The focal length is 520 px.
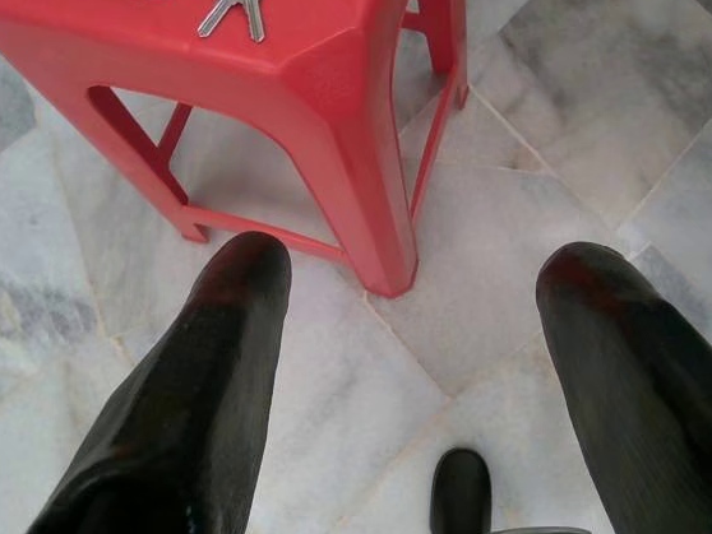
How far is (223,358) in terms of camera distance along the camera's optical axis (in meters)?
0.07

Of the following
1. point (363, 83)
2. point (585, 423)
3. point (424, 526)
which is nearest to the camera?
point (585, 423)

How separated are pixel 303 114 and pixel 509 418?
1.580 ft

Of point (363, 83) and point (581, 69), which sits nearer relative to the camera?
point (363, 83)

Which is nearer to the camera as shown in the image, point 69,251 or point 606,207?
point 606,207

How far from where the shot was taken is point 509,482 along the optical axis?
0.61 meters

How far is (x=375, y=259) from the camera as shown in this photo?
520 millimetres

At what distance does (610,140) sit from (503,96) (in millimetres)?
159

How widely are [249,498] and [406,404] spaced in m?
0.59

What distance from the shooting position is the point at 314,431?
0.65 m

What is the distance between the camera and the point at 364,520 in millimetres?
620

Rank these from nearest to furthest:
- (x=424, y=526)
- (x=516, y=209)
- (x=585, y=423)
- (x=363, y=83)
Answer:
1. (x=585, y=423)
2. (x=363, y=83)
3. (x=424, y=526)
4. (x=516, y=209)

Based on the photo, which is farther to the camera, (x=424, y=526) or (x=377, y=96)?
(x=424, y=526)

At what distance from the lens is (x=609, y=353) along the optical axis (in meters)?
0.07

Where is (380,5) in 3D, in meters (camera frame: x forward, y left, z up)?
(0.279, -0.013, 0.144)

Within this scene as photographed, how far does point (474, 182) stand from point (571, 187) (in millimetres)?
129

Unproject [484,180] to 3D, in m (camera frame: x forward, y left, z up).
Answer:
(0.693, -0.173, 0.117)

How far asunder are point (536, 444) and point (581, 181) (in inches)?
13.52

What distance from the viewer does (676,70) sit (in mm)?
695

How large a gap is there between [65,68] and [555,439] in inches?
23.92

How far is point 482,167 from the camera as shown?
0.70 metres

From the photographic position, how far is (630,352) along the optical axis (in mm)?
69

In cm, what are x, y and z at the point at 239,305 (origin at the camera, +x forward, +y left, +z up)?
(7.5, 1.7, -0.5)
